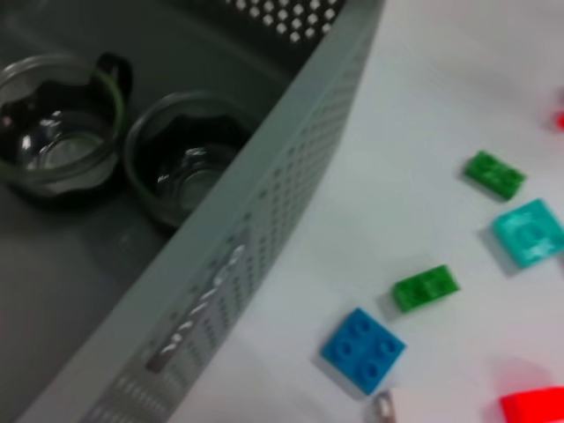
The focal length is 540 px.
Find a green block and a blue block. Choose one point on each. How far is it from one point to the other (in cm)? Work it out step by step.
Green block: at (419, 290), depth ≈ 28.9 cm
Blue block: at (363, 350), depth ≈ 27.5 cm
Gap in the image plane ≈ 4.3 cm
Depth gap = 28.9 - 27.5 = 1.4 cm
Distance = √(gap in the image plane² + depth gap²) = √(4.3² + 1.4²) = 4.5 cm
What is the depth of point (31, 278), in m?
0.29
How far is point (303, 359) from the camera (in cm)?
28.2
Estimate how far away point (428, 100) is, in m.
0.36
